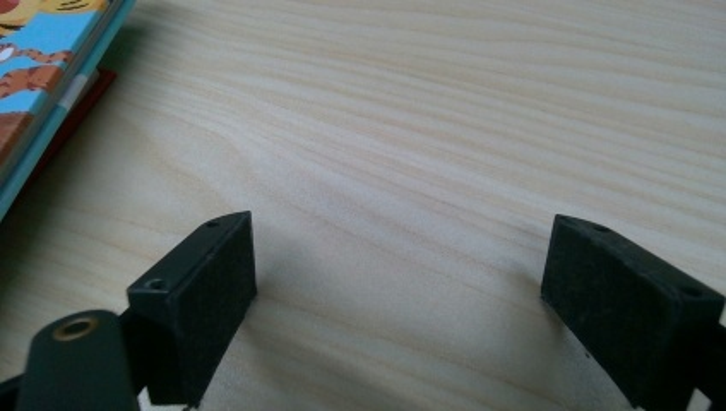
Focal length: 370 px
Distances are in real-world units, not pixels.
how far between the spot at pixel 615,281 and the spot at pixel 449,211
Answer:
My estimate is 5.0 cm.
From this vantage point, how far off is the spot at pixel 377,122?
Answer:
Somewhere near 12.8 cm.
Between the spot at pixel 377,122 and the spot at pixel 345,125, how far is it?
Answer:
Just about 1.1 cm.
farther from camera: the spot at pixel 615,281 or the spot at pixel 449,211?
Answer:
It would be the spot at pixel 449,211.
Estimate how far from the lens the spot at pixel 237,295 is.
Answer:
Approximately 7.8 cm.
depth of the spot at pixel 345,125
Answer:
12.7 cm, roughly.
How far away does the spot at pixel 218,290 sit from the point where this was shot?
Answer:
It's roughly 6.9 cm from the lens.
